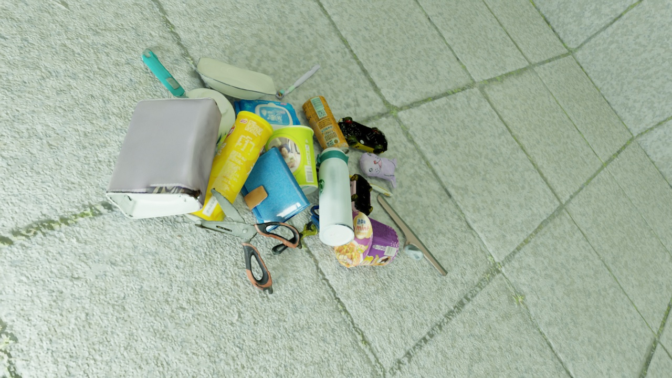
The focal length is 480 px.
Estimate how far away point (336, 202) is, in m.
0.95
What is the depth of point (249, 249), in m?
0.83
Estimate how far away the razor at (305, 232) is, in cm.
93.7
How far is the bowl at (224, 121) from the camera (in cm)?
93.6
